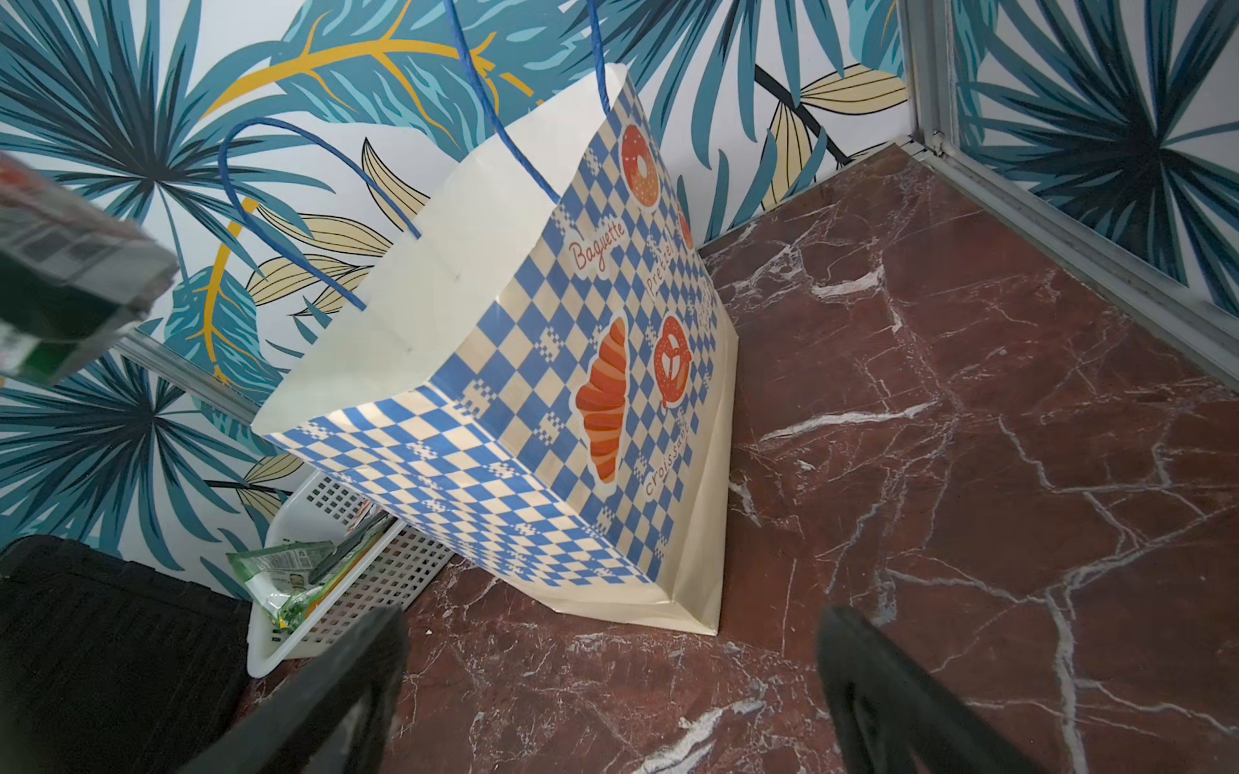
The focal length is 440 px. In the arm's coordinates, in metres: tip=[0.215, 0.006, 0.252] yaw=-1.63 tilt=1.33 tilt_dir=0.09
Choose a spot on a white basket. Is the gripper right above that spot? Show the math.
White basket: pixel (406, 557)
Going straight down, the gripper lands: below the picture
Gap right in the picture: about -0.360 m
Gap up in the picture: about 0.184 m
Picture right, in the arm's axes = (cos(yaw), sin(yaw)) = (cos(-1.63), sin(-1.63)) = (-0.059, -0.998)
Picture up, in the arm's axes = (-sin(yaw), cos(yaw)) = (0.998, -0.059)
Move = gap right * picture right + gap up * picture up = -0.360 * (-0.059, -0.998) + 0.184 * (0.998, -0.059) = (0.205, 0.348) m
Goal = tip + move = (0.215, 0.006) + (0.205, 0.348) = (0.420, 0.354) m
Distance to move = sqrt(0.205^2 + 0.348^2) = 0.404 m
Lined up (within 0.02 m)? 0.404 >= 0.02, so no
